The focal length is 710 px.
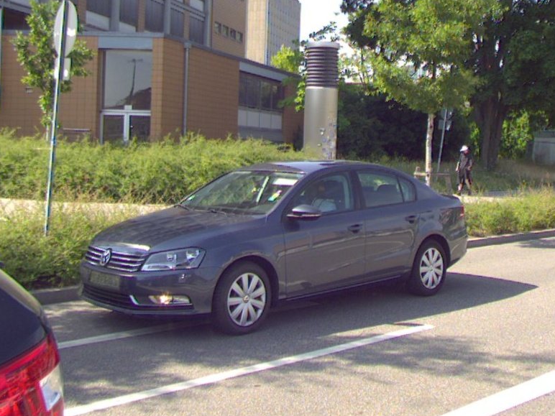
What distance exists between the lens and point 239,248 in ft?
19.8

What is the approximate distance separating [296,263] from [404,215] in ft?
5.46

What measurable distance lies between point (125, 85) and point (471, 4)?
17.6m

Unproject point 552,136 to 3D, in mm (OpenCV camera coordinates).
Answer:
(18227, -4563, 47608)

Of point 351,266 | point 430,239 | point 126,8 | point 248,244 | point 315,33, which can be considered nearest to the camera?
point 248,244

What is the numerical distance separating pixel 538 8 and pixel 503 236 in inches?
818

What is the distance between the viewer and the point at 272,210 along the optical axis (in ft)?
21.1

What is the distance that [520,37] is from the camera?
29.2 m

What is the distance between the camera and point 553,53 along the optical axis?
29.1m

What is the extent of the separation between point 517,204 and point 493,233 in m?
2.07

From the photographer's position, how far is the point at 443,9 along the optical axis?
12.8m

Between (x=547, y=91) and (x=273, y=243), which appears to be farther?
(x=547, y=91)

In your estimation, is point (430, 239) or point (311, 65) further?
point (311, 65)

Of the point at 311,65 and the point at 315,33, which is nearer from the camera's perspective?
the point at 311,65

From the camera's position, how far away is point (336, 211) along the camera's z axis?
695 centimetres

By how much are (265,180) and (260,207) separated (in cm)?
71

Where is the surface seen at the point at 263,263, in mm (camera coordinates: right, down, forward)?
(-129, 476, 6471)

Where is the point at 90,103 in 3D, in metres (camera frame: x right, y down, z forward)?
(-6.70, -3.62, 25.17)

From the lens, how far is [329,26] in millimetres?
23946

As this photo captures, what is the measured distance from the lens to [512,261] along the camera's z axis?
35.0 ft

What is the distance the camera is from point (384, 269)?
7421 mm

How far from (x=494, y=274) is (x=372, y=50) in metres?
5.20

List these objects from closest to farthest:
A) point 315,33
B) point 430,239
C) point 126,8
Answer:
point 430,239 < point 315,33 < point 126,8
